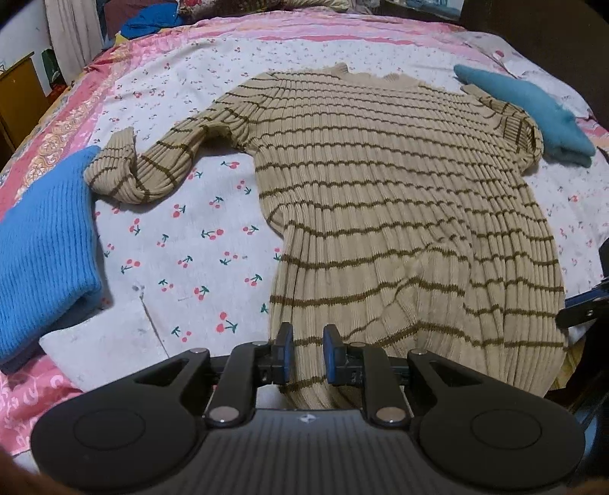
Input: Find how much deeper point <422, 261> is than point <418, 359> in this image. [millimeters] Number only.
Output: 118
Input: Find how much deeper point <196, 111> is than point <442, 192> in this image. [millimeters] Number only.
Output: 64
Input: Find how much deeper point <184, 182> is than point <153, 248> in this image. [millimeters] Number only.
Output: 33
